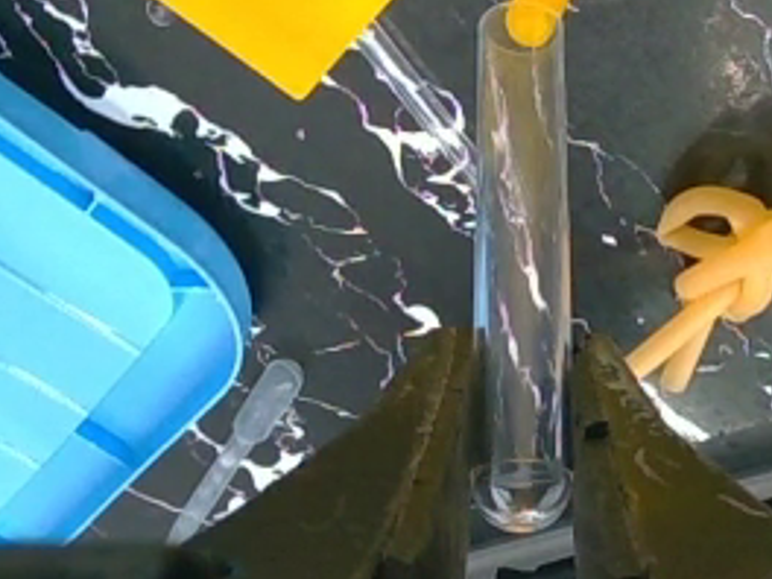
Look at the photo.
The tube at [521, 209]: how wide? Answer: 1.2cm
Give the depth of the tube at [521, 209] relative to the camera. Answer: 14.7cm
